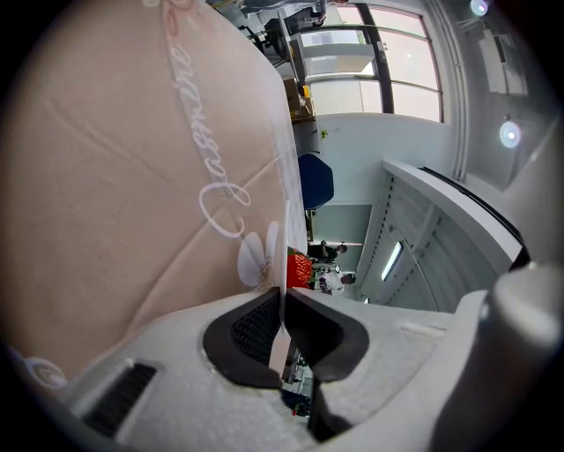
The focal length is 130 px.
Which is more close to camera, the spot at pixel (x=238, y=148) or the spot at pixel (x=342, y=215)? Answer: the spot at pixel (x=238, y=148)
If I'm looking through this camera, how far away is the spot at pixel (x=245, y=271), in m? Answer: 0.14 metres
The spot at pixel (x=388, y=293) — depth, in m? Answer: 2.72 metres
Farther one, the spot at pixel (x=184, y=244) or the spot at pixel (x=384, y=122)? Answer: the spot at pixel (x=384, y=122)
